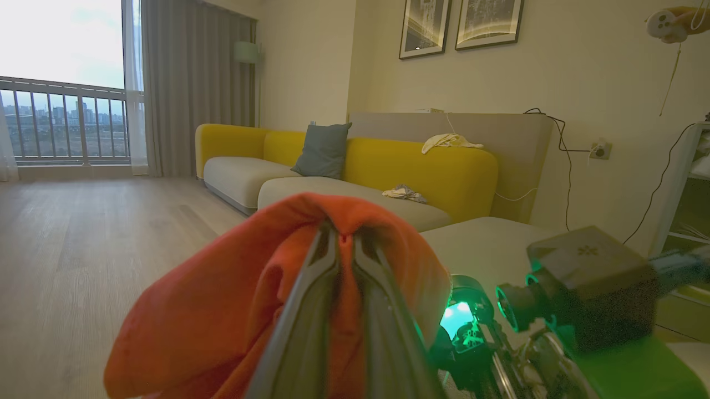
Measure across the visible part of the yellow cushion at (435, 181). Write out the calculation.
True span ≈ 98.3 cm
Endpoints: (343, 172), (495, 188)
Span in pixels = sqrt((495 - 343)^2 + (188 - 172)^2) = 153 px
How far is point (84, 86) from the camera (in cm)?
251.8
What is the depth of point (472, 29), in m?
1.738
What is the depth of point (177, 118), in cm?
306.1
